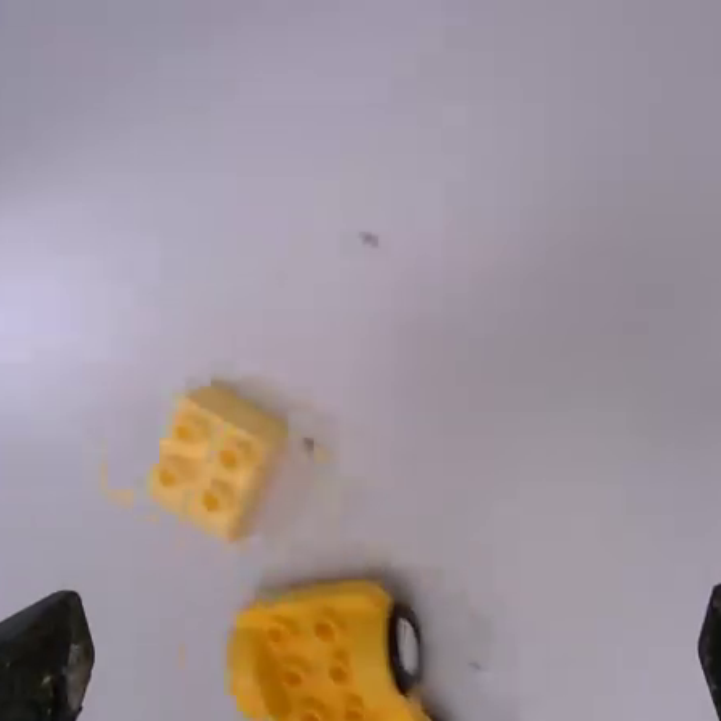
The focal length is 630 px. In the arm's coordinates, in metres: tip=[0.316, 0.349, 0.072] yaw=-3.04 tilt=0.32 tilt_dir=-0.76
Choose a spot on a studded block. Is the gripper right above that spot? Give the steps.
Studded block: pixel (216, 461)
Where the gripper would land: (470, 438)
Offset right in the image ≈ -0.074 m
Offset up in the image ≈ -0.005 m
Image right, in the arm's axes = (cos(yaw), sin(yaw)) = (cos(-3.04), sin(-3.04)) = (-0.995, -0.101)
Image up, in the arm's axes = (-sin(yaw), cos(yaw)) = (0.101, -0.995)
Move = offset right × image right + offset up × image up = -0.074 × (-0.995, -0.101) + (-0.005) × (0.101, -0.995) = (0.073, 0.012) m
New position = tip + move = (0.316, 0.349) + (0.073, 0.012) = (0.389, 0.361) m
Distance to move = √(0.073² + 0.012²) = 0.074 m
Lined up (within 0.02 m)? 0.074 ≥ 0.02, so no
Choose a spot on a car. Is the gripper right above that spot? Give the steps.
Car: pixel (332, 676)
Where the gripper would land: (470, 438)
Offset right in the image ≈ -0.040 m
Offset up in the image ≈ -0.072 m
Image right, in the arm's axes = (cos(yaw), sin(yaw)) = (cos(-3.04), sin(-3.04)) = (-0.995, -0.101)
Image up, in the arm's axes = (-sin(yaw), cos(yaw)) = (0.101, -0.995)
Move = offset right × image right + offset up × image up = -0.040 × (-0.995, -0.101) + (-0.072) × (0.101, -0.995) = (0.033, 0.076) m
New position = tip + move = (0.316, 0.349) + (0.033, 0.076) = (0.349, 0.425) m
Distance to move = √(0.033² + 0.076²) = 0.083 m
Lined up (within 0.02 m)? 0.083 ≥ 0.02, so no
